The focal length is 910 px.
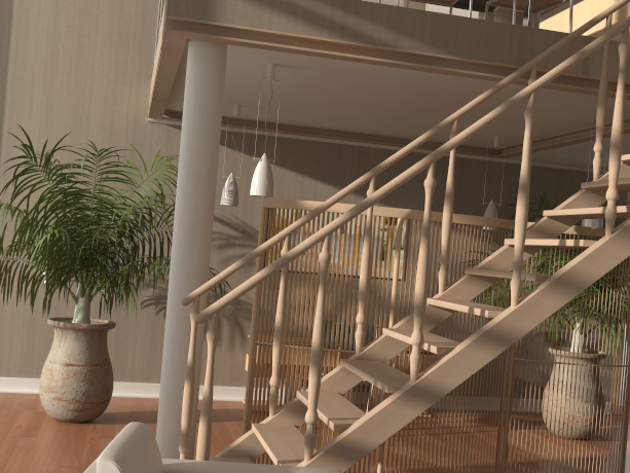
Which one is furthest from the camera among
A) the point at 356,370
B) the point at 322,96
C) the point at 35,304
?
the point at 35,304

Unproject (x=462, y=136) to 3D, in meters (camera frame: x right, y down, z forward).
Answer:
(0.62, -0.42, 3.77)

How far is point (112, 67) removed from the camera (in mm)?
7915

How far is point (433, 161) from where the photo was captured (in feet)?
12.3

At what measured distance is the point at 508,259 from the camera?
15.7ft

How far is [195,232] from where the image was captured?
15.5 feet

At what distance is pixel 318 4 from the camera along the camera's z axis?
4726mm

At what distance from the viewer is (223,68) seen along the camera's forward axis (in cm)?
480

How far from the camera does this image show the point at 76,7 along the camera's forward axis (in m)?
7.86

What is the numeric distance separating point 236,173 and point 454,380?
4.71 metres

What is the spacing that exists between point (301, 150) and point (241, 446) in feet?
13.7

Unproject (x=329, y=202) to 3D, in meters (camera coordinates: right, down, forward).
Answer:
(0.07, -0.17, 4.61)

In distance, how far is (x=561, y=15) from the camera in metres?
7.64

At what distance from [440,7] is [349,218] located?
415 centimetres

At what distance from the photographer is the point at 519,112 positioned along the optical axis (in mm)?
6420

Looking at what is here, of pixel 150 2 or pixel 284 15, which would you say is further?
pixel 150 2

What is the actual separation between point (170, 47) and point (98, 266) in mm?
2240

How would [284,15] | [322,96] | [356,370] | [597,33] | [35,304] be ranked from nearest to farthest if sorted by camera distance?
[356,370]
[284,15]
[322,96]
[597,33]
[35,304]

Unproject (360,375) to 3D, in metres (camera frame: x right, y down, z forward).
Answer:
(0.21, 0.64, 4.20)

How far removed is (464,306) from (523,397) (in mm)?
4900

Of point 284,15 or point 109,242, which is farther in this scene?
point 109,242

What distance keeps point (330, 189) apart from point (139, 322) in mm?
2052

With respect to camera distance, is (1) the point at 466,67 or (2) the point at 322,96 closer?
(1) the point at 466,67
